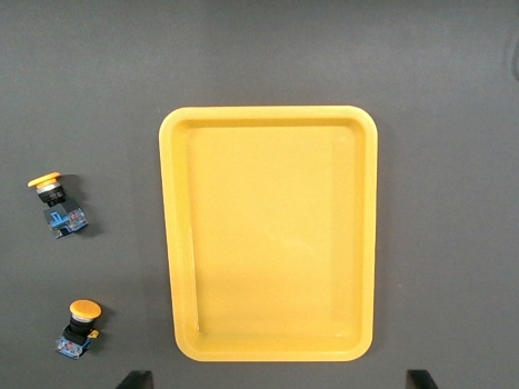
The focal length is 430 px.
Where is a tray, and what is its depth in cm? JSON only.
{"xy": [270, 185], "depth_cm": 55.9}
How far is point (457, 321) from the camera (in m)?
0.597
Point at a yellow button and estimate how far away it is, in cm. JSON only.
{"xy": [86, 309], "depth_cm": 58.3}
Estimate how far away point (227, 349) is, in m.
0.586
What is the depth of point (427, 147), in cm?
54.7
